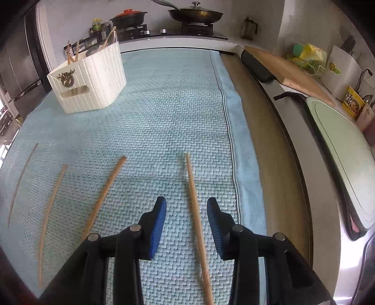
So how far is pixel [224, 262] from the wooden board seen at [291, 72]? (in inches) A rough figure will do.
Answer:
about 17 inches
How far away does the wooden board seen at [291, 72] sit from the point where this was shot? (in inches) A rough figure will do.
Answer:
about 10 inches
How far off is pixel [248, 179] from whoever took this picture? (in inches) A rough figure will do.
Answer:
about 7 inches
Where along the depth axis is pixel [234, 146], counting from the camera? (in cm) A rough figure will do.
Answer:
about 21 centimetres
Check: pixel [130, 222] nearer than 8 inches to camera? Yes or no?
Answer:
yes
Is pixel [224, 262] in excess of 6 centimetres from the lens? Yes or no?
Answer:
yes
